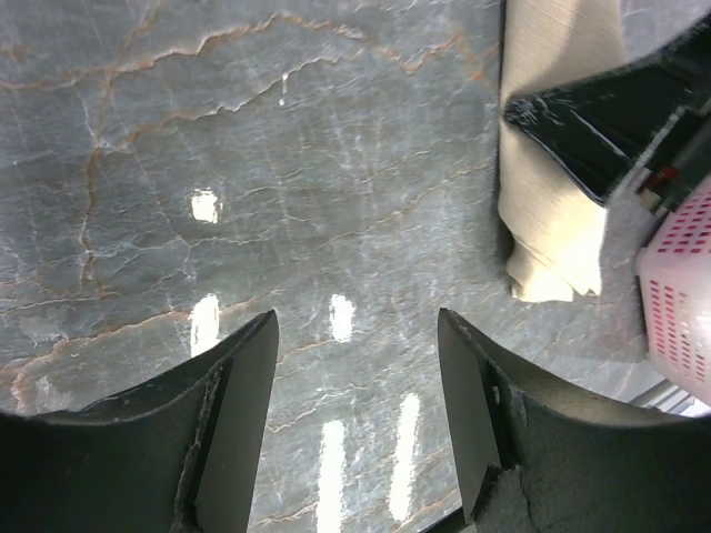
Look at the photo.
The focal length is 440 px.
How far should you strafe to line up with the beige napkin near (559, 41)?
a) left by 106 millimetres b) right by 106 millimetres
b) right by 106 millimetres
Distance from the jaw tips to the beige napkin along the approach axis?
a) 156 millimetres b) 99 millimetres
a) 156 millimetres
